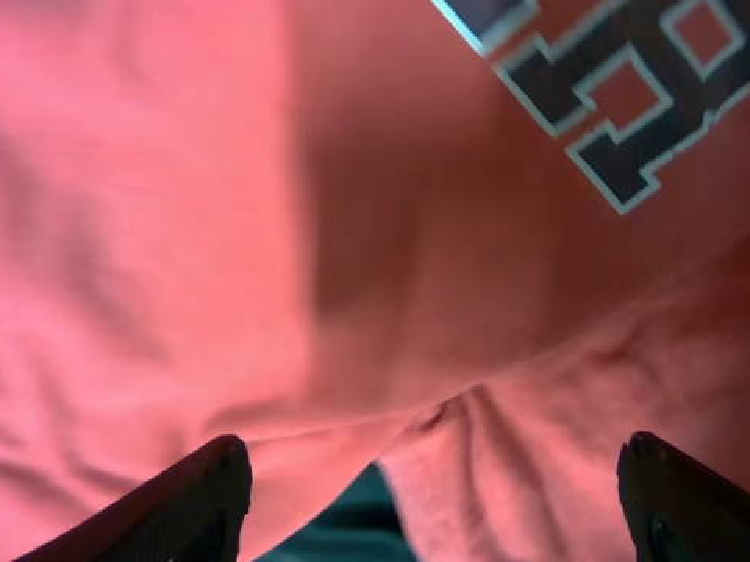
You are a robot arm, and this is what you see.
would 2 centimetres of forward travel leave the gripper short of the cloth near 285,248 Yes
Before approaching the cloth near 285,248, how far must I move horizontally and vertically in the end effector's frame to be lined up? Left: 3.3 centimetres and up: 2.8 centimetres
